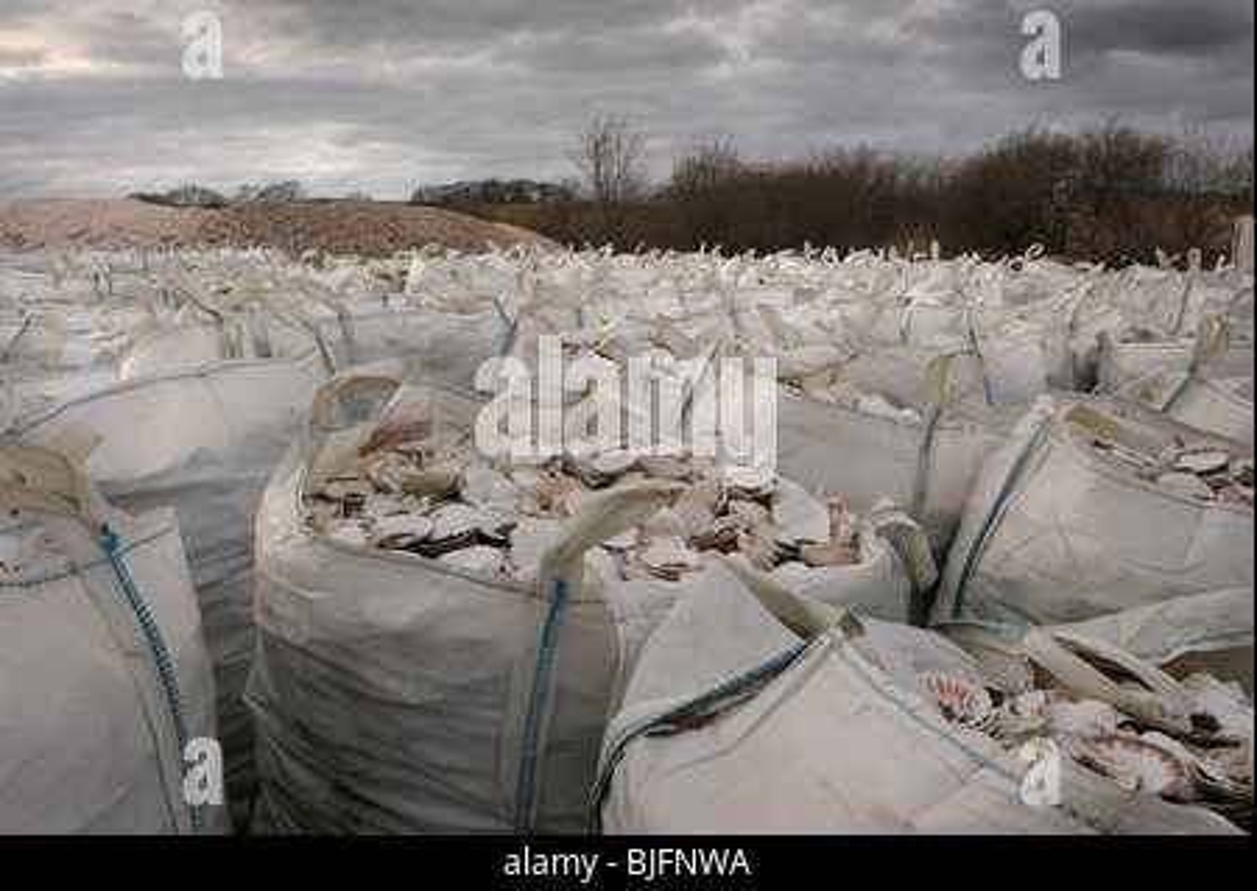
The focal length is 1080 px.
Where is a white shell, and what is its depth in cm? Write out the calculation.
Location: (1135, 763)
Endpoints: (1074, 749), (1182, 780)
Apparent size = √((1182 − 1074)² + (780 − 749)²) = 112 px
Actual size ≈ 13.1 cm
Depth = focal length × actual size / apparent size = 1080 × 13.1 / 112 = 126.3 cm
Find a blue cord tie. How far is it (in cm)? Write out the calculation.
Location: (157, 654)
Endpoints: (107, 523), (202, 833)
Apparent size = √((202 − 107)² + (833 − 523)²) = 324 px
Actual size ≈ 44.9 cm
Depth = focal length × actual size / apparent size = 1080 × 44.9 / 324 = 149.7 cm
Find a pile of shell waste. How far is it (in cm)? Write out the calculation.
Location: (551, 487)
Endpoints: (305, 498), (858, 526)
Apparent size = √((858 − 305)² + (526 − 498)²) = 554 px
Actual size ≈ 102.4 cm
Depth = focal length × actual size / apparent size = 1080 × 102.4 / 554 = 199.6 cm
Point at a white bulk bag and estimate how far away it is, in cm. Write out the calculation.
Location: (453, 649)
Endpoints: (252, 677), (906, 593)
Apparent size = √((906 − 252)² + (677 − 593)²) = 659 px
Actual size ≈ 99.8 cm
Depth = focal length × actual size / apparent size = 1080 × 99.8 / 659 = 163.6 cm
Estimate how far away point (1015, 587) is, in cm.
206.3
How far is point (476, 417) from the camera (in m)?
2.46
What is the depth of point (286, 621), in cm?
173.0
